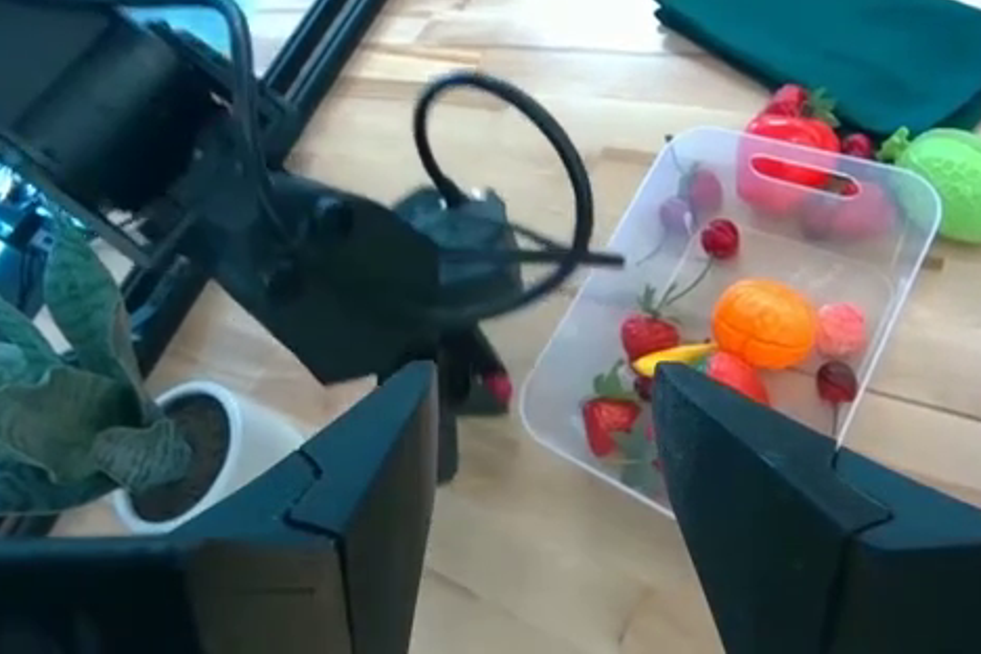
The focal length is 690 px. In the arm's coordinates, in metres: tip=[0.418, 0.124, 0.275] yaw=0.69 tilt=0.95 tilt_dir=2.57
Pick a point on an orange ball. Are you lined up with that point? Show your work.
Orange ball: at (764, 317)
Spot straight below the gripper: (749, 581)
Offset right in the image ≈ 0.031 m
Offset up in the image ≈ 0.117 m
Image right, in the arm's axes = (cos(yaw), sin(yaw)) = (cos(0.69), sin(0.69)) = (0.771, 0.637)
Image up, in the arm's axes = (-sin(yaw), cos(yaw)) = (-0.637, 0.771)
Move = offset right × image right + offset up × image up = 0.031 × (0.771, 0.637) + 0.117 × (-0.637, 0.771) = (-0.051, 0.110) m
Goal = tip + move = (0.418, 0.124) + (-0.051, 0.110) = (0.367, 0.234) m
Length of the move = √((-0.051)² + 0.110²) = 0.121 m
Lined up (within 0.02 m)? 0.121 ≥ 0.02, so no
